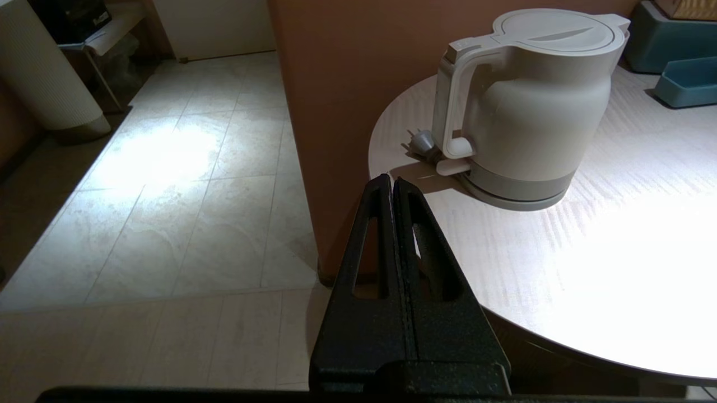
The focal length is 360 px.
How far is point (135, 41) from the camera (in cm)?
224.7
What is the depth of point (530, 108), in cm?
34.3
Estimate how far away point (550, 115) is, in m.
0.339
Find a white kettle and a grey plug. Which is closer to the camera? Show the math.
White kettle: at (532, 112), depth ~ 34.4 cm
Grey plug: at (422, 140), depth ~ 49.0 cm
Comparison: 34.4 < 49.0
Closer to the camera: white kettle
